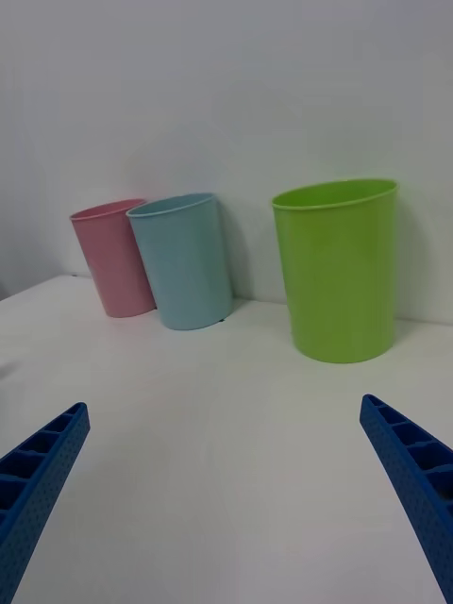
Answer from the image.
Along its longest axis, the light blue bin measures 9.8 inches.
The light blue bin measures 5.5 inches across.
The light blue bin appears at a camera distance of 23.9 inches.
